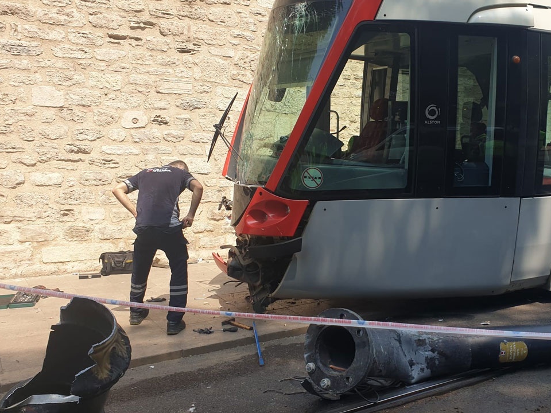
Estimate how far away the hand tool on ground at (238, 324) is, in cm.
530.9
